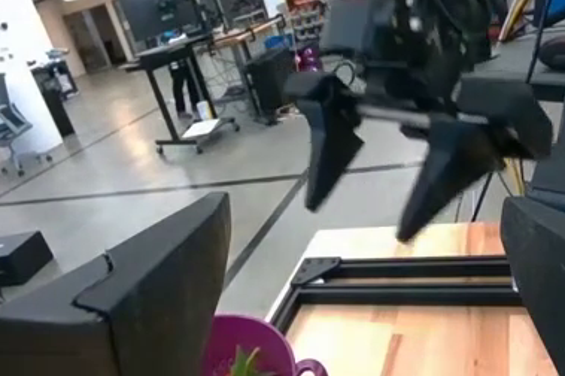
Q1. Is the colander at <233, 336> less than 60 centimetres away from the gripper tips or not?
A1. yes

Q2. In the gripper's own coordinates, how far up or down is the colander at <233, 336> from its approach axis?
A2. 19.9 centimetres down

